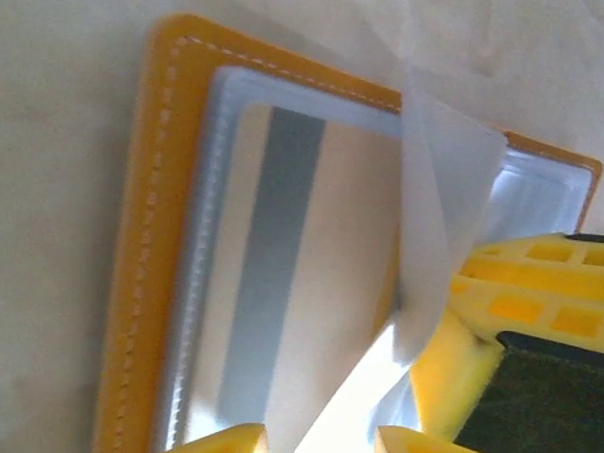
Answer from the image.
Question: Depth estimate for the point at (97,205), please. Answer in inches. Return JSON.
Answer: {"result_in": 3.2}

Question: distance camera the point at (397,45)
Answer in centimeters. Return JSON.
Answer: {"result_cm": 11.3}

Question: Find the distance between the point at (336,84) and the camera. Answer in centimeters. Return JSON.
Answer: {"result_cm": 10.3}

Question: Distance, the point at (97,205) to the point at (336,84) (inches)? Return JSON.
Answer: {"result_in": 2.0}

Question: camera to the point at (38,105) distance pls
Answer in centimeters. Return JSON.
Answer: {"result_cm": 7.3}

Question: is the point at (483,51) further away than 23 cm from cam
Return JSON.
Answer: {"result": false}

